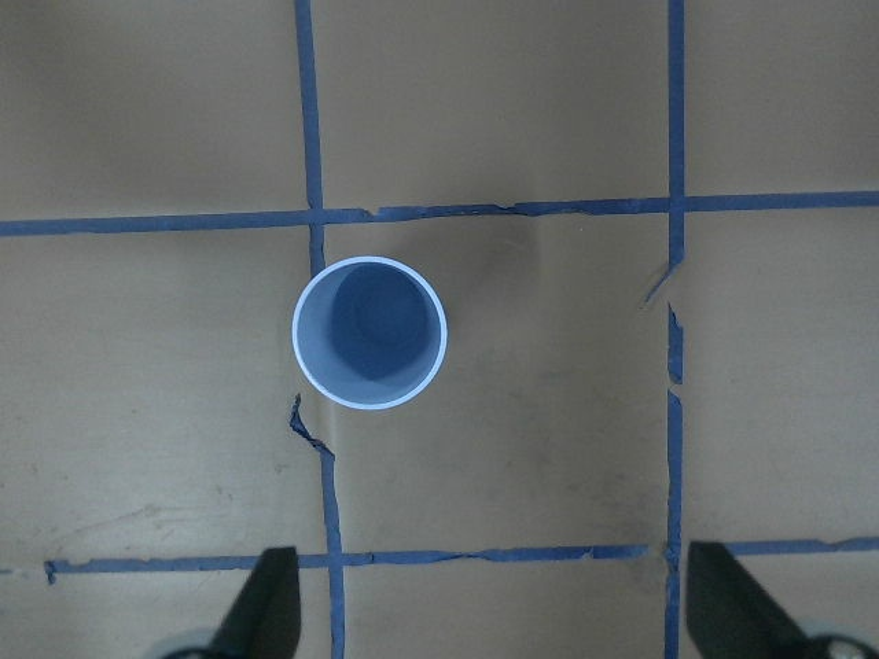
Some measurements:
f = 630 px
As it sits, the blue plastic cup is 9 centimeters tall.
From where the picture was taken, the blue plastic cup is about 42 centimeters away.
